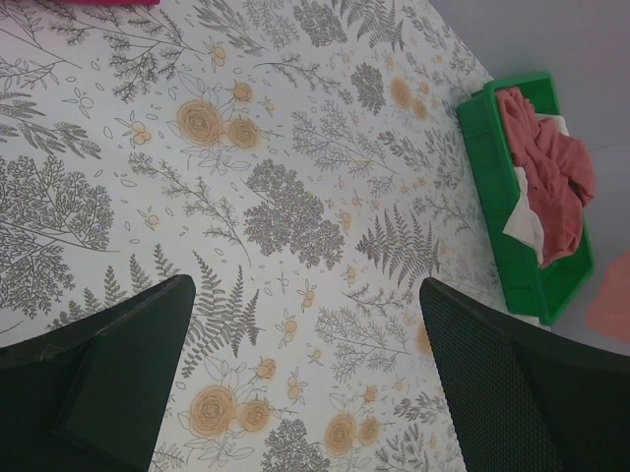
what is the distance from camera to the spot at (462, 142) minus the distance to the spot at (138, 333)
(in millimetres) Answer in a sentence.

Along the depth axis, the spot at (462, 142) lies beyond the spot at (138, 333) by 476 mm.

